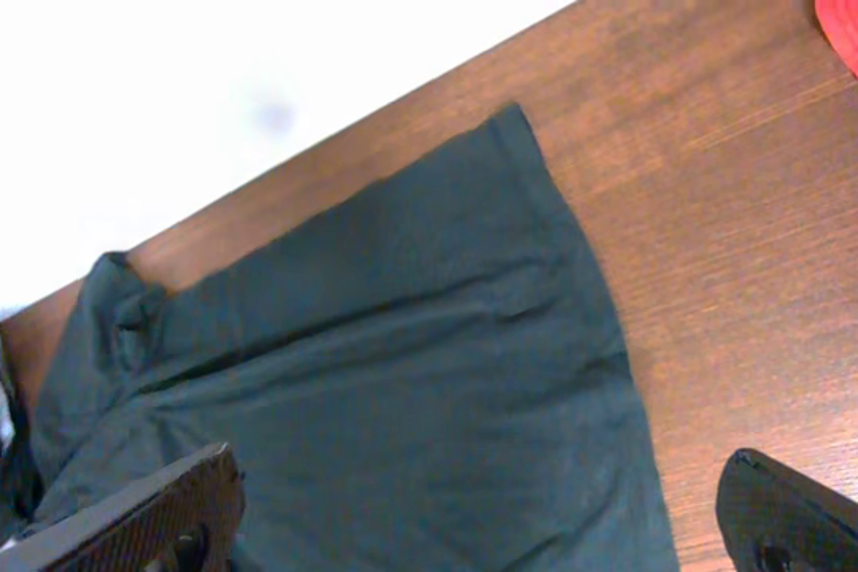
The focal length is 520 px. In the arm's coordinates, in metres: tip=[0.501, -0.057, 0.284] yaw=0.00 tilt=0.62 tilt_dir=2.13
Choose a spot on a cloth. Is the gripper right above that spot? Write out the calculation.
Cloth: at (398, 359)
Spot straight below the gripper: (627, 365)
Error right in the picture ≈ -0.187 m
Error up in the picture ≈ -0.001 m
Picture right, in the arm's axes = (cos(yaw), sin(yaw)) = (cos(0.00), sin(0.00)) = (1.000, 0.000)
Picture up, in the arm's axes = (-sin(yaw), cos(yaw)) = (0.000, 1.000)
Move = error right × picture right + error up × picture up = -0.187 × (1.000, 0.000) + (-0.001) × (0.000, 1.000) = (-0.187, -0.001) m
Target = tip + move = (0.501, -0.057) + (-0.187, -0.001) = (0.314, -0.058) m
Distance to move = √((-0.187)² + (-0.001)²) = 0.187 m
Lined up (within 0.02 m)? 0.187 ≥ 0.02, so no
